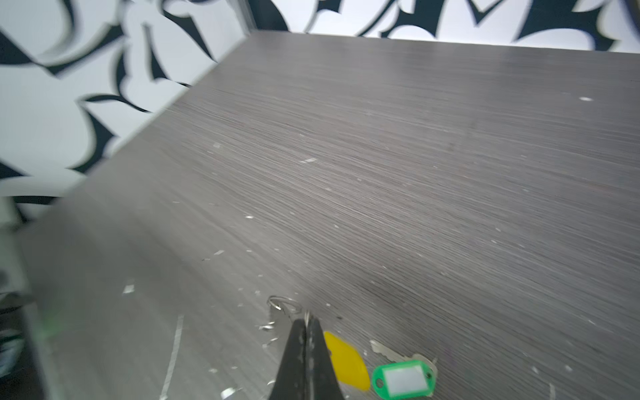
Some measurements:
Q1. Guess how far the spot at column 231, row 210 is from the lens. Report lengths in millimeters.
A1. In this image, the depth of the spot at column 231, row 210 is roughly 324 mm.

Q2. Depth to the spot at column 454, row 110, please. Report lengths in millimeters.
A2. Seen from the camera, the spot at column 454, row 110 lies at a depth of 325 mm.

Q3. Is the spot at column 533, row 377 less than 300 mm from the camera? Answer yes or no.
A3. Yes.

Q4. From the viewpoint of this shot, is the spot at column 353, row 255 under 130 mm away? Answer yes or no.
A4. No.

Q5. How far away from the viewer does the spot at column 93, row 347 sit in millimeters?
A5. The estimated depth of the spot at column 93, row 347 from the camera is 265 mm.

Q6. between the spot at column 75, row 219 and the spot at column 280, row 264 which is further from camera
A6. Of the spot at column 75, row 219 and the spot at column 280, row 264, the more remote from the camera is the spot at column 75, row 219.

